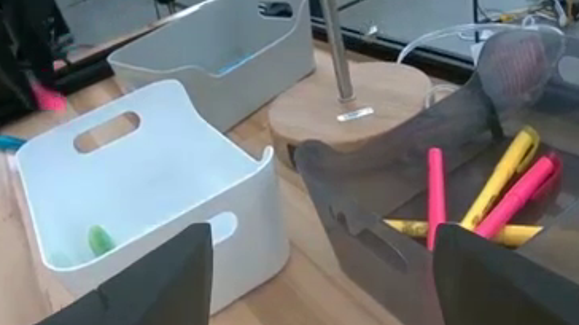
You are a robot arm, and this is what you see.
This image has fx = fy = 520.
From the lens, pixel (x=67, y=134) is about 41 cm away.
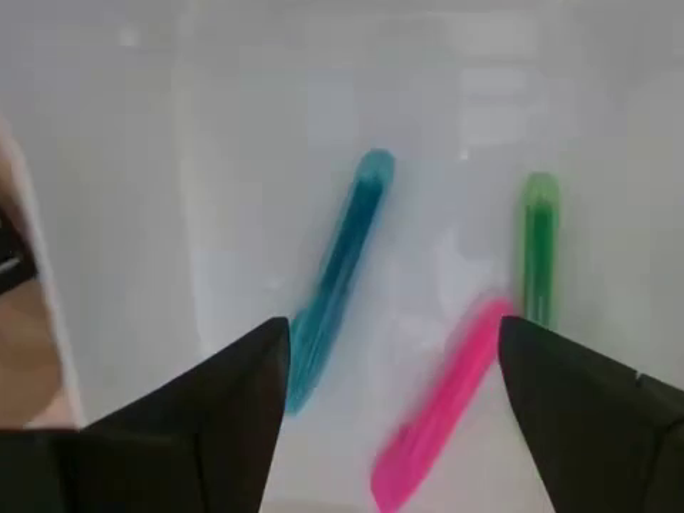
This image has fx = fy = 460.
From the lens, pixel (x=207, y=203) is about 14 cm away.
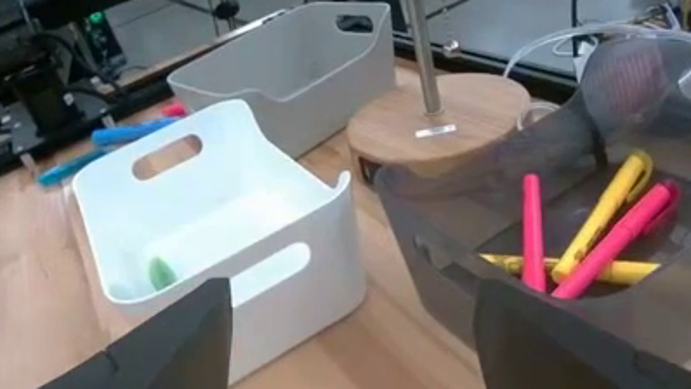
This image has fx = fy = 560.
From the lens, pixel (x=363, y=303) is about 34 cm away.
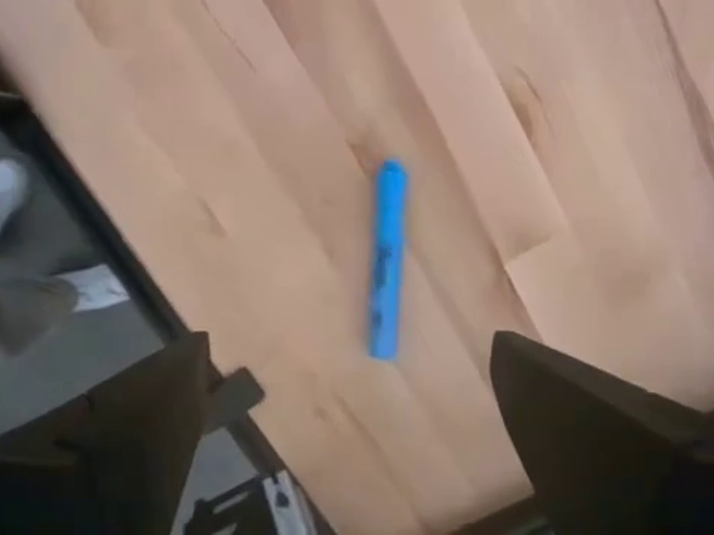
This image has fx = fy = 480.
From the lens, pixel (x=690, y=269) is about 33 cm away.
